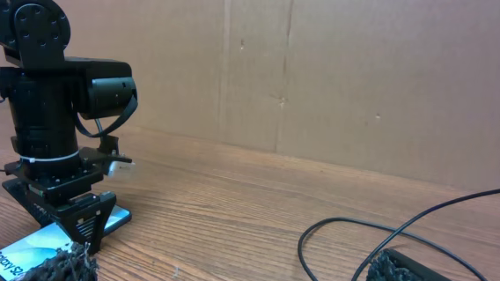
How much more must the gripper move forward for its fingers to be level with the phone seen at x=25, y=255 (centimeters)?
17.9 centimetres

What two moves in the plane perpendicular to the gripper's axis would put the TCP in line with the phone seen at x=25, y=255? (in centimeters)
25.0 centimetres left, 16.9 centimetres down

